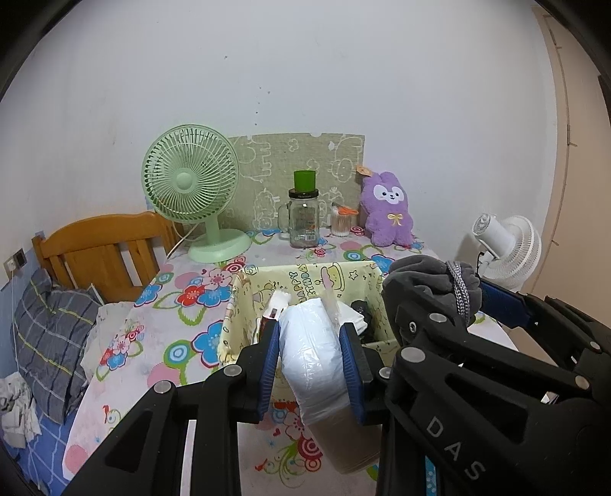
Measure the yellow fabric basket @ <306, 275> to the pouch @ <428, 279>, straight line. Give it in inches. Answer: 8.7 in
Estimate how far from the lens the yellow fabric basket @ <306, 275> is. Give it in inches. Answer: 12.7 in
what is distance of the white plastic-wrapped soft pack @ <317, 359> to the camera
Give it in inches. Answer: 3.8 in
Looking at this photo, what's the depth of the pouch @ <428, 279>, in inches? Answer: 4.4 in
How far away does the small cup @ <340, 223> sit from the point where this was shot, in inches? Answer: 24.6 in
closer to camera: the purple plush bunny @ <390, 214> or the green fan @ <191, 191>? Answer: the green fan
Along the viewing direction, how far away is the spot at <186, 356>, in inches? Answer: 11.6 in
